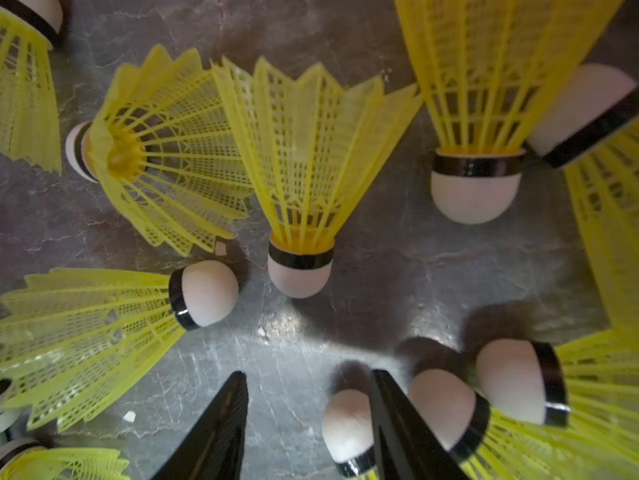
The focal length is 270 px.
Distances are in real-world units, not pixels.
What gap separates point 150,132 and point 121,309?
0.07 meters

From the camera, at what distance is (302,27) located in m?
0.11

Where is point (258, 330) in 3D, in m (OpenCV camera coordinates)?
(-0.031, 0.042, 0.135)

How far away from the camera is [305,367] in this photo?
135 millimetres

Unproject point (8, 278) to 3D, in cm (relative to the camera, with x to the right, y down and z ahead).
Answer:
(-19.0, 2.2, 15.5)

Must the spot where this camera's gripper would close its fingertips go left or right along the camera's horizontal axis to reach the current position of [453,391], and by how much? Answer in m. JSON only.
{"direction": "right", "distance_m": 0.055}

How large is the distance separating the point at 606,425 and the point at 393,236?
8.4cm

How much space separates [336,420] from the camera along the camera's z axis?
4.58 inches

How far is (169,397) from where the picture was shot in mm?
150

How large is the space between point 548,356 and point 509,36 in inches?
3.77

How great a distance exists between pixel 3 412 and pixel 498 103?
28.0 cm

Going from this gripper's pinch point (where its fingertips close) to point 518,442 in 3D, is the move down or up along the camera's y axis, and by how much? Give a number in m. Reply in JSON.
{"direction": "down", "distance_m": 0.018}

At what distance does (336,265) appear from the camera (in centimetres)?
12.5

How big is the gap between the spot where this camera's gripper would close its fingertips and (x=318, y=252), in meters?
0.04

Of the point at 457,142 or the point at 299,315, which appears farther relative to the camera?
the point at 299,315

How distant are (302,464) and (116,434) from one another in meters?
0.12

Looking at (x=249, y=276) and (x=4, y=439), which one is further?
(x=4, y=439)

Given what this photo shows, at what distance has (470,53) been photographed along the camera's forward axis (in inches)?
2.90

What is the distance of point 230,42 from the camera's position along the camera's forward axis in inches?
4.57

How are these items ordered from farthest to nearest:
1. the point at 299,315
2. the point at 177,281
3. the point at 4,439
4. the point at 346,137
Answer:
the point at 4,439 > the point at 299,315 > the point at 177,281 > the point at 346,137

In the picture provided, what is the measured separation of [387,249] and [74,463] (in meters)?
0.21

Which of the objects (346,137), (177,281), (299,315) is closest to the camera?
(346,137)

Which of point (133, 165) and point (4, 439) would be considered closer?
point (133, 165)

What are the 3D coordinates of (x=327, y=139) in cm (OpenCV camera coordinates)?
(0.2, -2.9, 8.3)

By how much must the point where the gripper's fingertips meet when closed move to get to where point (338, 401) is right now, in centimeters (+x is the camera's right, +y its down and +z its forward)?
(1.2, 1.8, 2.6)

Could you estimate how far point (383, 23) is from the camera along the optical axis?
0.351 ft

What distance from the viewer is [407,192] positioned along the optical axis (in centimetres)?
11.6
